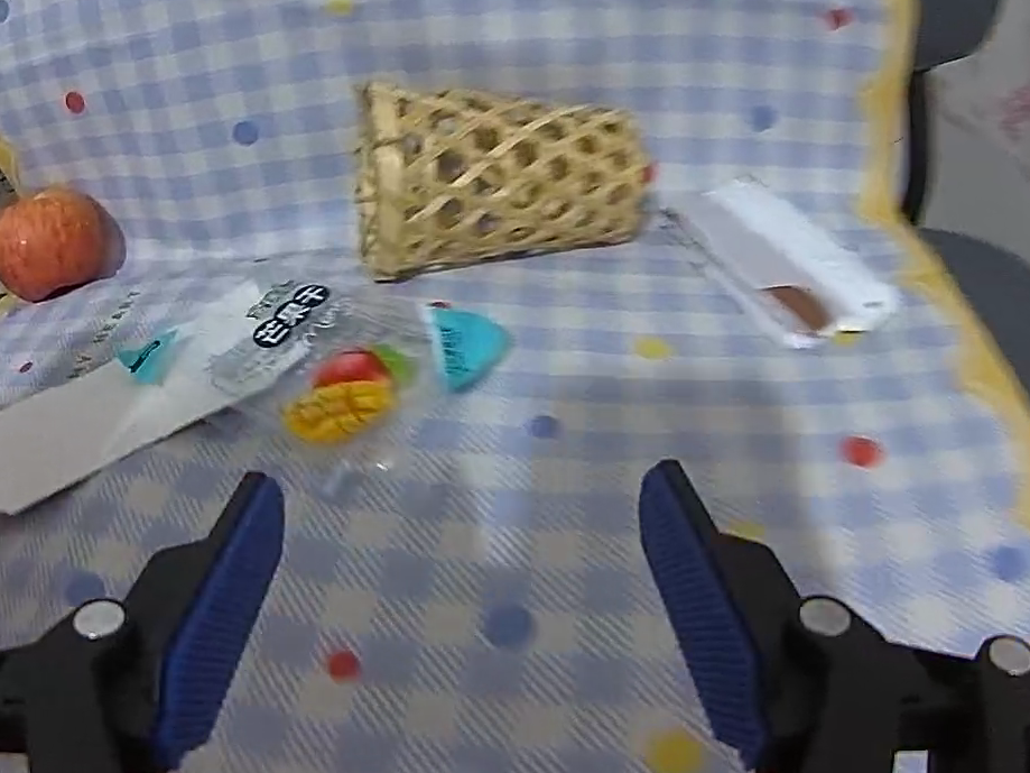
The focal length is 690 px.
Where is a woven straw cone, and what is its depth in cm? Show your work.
Position in the image: (469, 176)
Opposite edges: (500, 257), (505, 97)
Apparent size = √((505 − 500)² + (257 − 97)²) = 160 px
True size ≈ 7.5 cm
Depth = focal length × true size ÷ apparent size = 690 × 7.5 ÷ 160 = 32.3 cm
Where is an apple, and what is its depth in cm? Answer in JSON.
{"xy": [52, 238], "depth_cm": 36.6}
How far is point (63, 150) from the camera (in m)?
0.385
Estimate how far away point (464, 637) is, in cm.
18.5
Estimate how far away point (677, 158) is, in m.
0.366
